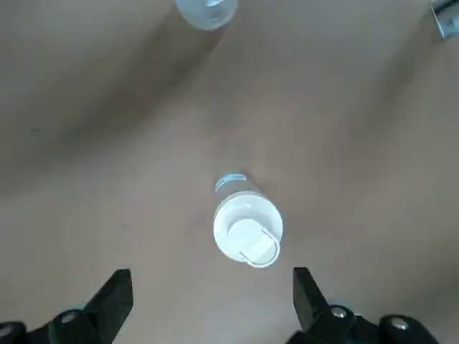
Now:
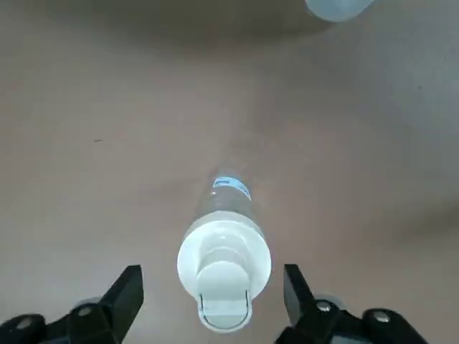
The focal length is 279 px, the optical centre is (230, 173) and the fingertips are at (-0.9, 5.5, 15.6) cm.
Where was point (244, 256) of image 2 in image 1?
[254, 214]
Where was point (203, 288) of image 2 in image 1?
[239, 246]
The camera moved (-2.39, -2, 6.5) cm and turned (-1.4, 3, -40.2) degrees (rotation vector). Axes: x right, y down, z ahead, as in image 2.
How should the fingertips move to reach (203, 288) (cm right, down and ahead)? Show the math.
In image 1: (239, 246)
Lens distortion: small
Without the rotation = (239, 246) rotated by (1.4, -3, 40.2) degrees = (179, 223)
Parallax in y = 223 - 288 = -65 px
Pixels from centre = 223 - 173 = 50 px
Depth = (focal length * move down - pixels from centre * move ahead) / parallax = (279 * (-2) - 50 * 6.5) / (-65) = (-558 - 325) / (-65) = -883 / (-65) = 13.6 cm
Right of the camera = (x - centre x) * depth / focal length = (203 - 230) * 13.6 / 279 = -1.3 cm
Down from the camera = (y - centre y) * depth / focal length = (288 - 173) * 13.6 / 279 = 5.6 cm
Offset = (right, down, depth) - fingertips = (-1.3, 5.6, 13.6) - (-0.9, 5.5, 15.6) = (-0.4, 0.1, -2.0) cm
If I closed now, would that point be between the fingertips? yes
